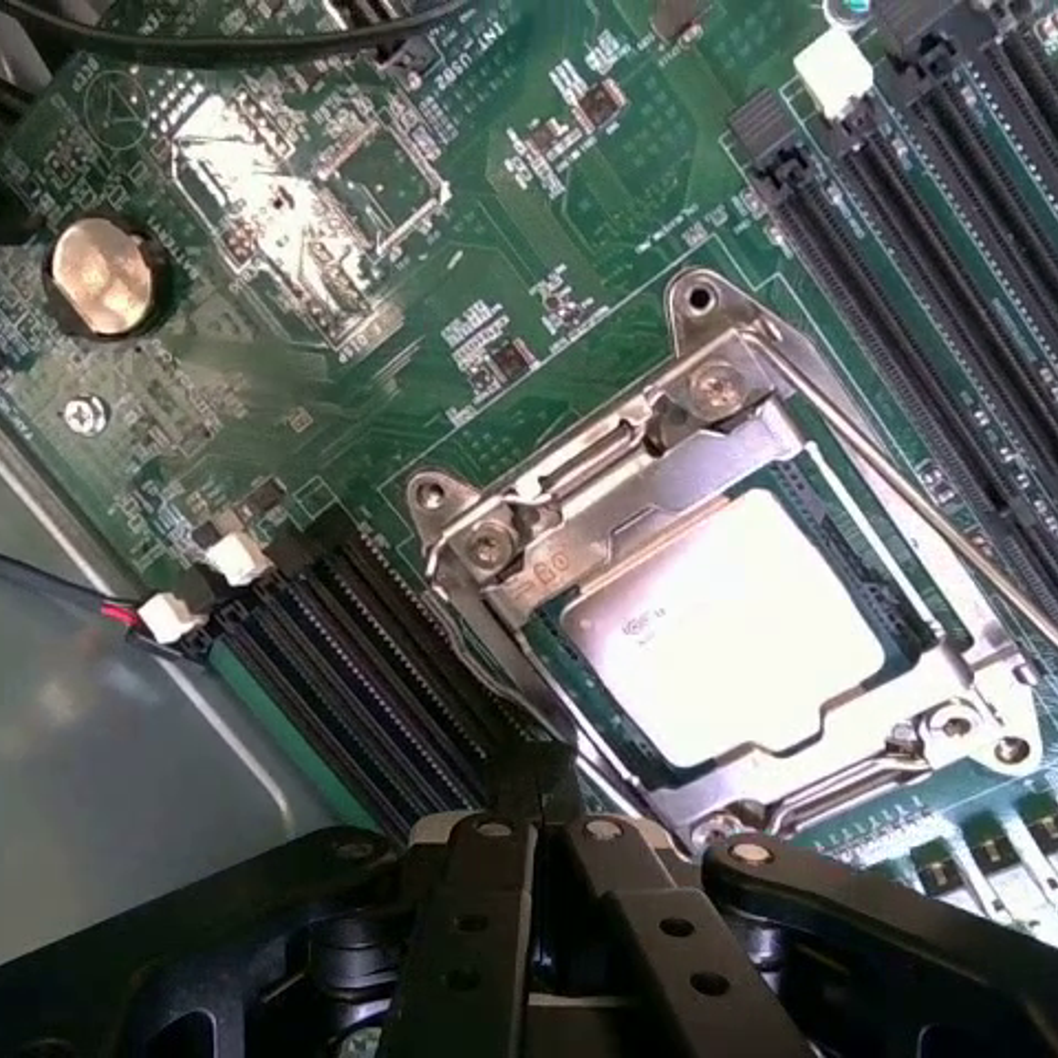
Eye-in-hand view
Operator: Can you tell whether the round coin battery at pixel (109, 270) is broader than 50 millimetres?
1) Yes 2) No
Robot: 2) No
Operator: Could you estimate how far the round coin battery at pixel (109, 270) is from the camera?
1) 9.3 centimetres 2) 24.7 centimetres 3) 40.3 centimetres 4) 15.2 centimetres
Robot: 4) 15.2 centimetres
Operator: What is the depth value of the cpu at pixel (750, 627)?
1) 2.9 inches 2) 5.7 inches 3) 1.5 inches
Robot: 2) 5.7 inches
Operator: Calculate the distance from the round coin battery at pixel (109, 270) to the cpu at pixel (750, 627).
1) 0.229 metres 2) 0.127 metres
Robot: 2) 0.127 metres
